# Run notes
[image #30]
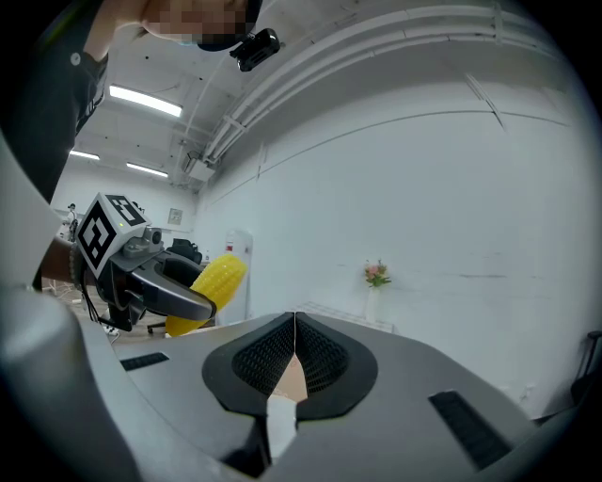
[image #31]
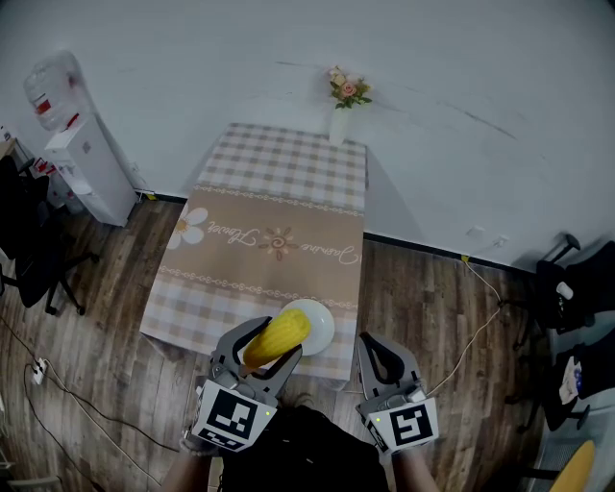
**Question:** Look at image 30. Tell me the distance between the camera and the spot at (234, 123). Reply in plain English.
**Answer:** The camera's distance to the spot at (234, 123) comes out to 135 cm.

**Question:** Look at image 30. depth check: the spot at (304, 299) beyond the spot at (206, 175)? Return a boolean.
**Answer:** false

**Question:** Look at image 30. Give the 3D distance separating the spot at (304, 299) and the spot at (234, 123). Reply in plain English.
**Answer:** The actual distance between the spot at (304, 299) and the spot at (234, 123) is close to 207 cm.

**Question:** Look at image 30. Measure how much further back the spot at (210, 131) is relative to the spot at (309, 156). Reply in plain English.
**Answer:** Compared with the spot at (309, 156), the spot at (210, 131) is farther from the lens by 72 cm.

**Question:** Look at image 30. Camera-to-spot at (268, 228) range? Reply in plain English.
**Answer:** The distance from the camera to the spot at (268, 228) is 138 cm.

